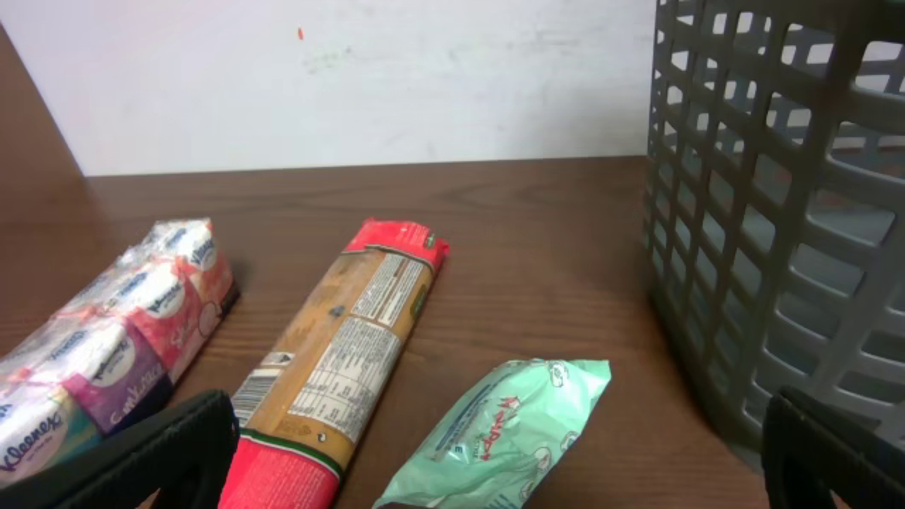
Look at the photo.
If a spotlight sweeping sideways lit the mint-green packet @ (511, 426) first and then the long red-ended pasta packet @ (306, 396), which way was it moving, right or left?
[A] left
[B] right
A
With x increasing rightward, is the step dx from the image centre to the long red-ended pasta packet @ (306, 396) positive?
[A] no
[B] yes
A
